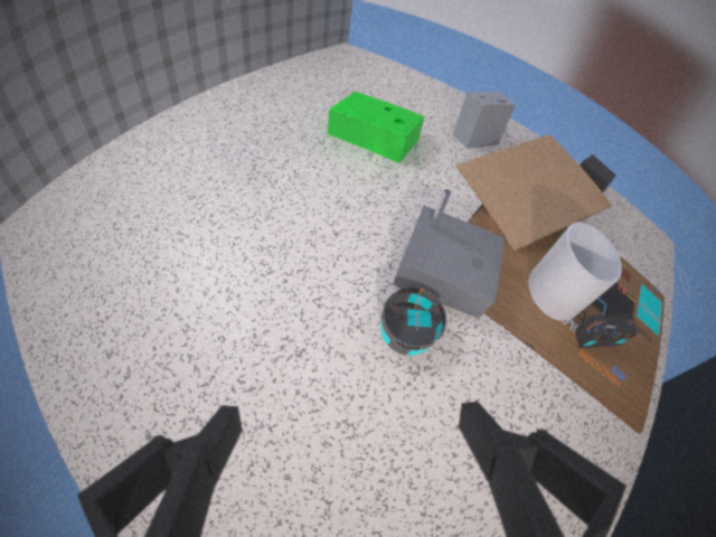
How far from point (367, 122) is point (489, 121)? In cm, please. 18.5
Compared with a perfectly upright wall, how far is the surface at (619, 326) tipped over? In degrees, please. 90
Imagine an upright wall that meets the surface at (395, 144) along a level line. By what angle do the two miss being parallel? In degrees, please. 0
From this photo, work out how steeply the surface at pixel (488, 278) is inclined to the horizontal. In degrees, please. 0
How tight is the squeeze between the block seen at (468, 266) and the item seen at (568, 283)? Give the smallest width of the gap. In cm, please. 5.0
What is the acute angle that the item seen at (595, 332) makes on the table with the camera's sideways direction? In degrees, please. 1
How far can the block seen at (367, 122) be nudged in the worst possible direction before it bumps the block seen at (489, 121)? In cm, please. 6.7
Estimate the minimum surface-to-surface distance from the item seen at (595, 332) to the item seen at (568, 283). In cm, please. 1.3
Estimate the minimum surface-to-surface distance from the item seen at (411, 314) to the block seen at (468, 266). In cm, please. 0.9
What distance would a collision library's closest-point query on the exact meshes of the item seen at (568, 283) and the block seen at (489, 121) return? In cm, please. 21.5
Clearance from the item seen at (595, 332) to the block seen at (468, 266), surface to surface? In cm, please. 11.6
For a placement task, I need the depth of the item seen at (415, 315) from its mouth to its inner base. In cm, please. 2.3
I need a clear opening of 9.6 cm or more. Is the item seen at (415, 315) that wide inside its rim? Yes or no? no
